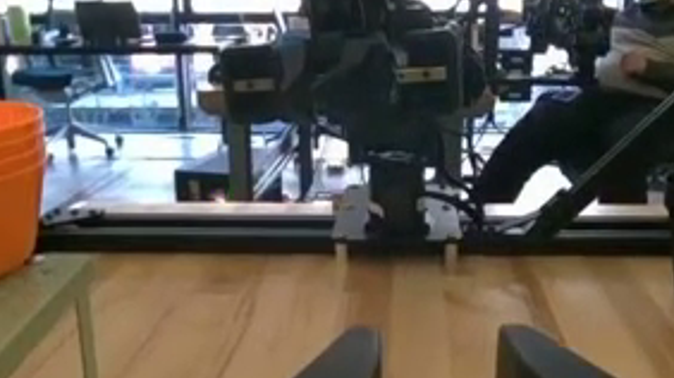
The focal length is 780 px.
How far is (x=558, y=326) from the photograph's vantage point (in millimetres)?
598

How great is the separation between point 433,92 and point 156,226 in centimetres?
37.7

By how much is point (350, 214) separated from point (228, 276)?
150mm

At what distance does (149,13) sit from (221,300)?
12.719 feet

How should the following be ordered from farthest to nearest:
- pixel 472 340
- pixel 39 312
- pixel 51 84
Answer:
1. pixel 51 84
2. pixel 472 340
3. pixel 39 312

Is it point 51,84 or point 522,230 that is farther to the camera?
point 51,84

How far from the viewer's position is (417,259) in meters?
0.758

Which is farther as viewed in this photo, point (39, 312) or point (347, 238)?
point (347, 238)

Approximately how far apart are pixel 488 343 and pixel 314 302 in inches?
6.33

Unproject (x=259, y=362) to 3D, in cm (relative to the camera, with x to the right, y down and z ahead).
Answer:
(-5.5, 12.4, 55.2)

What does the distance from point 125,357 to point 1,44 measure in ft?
13.978

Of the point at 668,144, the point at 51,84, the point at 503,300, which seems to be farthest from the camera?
the point at 51,84

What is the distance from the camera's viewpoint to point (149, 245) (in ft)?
2.634

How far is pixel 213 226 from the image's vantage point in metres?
0.845

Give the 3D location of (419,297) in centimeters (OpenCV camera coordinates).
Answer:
(7.2, 9.4, 66.1)

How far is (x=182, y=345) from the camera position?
1.910 ft

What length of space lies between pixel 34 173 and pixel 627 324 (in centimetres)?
46.0

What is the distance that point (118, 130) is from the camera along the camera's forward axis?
4.517m

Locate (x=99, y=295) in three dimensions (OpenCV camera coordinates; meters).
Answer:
(-0.208, 0.094, 0.685)

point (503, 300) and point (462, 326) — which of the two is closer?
point (462, 326)

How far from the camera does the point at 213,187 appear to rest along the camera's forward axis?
2.936 meters

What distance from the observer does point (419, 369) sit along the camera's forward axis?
53.6cm

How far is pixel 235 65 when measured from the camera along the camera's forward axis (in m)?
0.621
